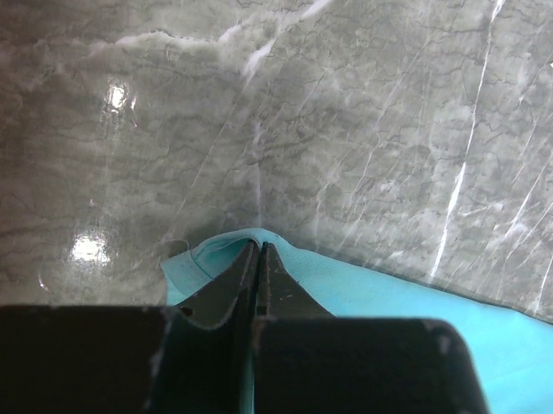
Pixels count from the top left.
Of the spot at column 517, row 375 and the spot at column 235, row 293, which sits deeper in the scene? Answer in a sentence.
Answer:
Looking at the spot at column 517, row 375 and the spot at column 235, row 293, the one further back is the spot at column 517, row 375.
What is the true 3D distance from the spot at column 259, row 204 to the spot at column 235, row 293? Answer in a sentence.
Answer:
distance from the spot at column 259, row 204 to the spot at column 235, row 293 is roughly 8.9 centimetres
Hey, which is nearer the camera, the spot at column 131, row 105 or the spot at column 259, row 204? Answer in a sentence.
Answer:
Of the spot at column 131, row 105 and the spot at column 259, row 204, the one in front from the camera's view is the spot at column 131, row 105.
